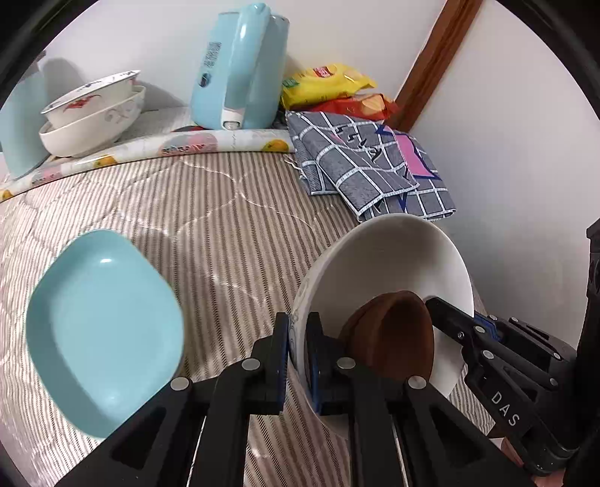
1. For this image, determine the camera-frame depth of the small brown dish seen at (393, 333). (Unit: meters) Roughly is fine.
Around 0.13 m.
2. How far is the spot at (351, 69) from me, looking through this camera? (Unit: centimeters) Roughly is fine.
Around 31 cm.
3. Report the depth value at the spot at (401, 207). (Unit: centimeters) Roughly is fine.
Around 32 cm.
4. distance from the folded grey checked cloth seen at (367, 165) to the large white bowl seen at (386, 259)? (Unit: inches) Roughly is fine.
Around 7 in.
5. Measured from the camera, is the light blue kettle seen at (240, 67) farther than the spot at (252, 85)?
No.
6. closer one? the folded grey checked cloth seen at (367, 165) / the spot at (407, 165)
The folded grey checked cloth seen at (367, 165).
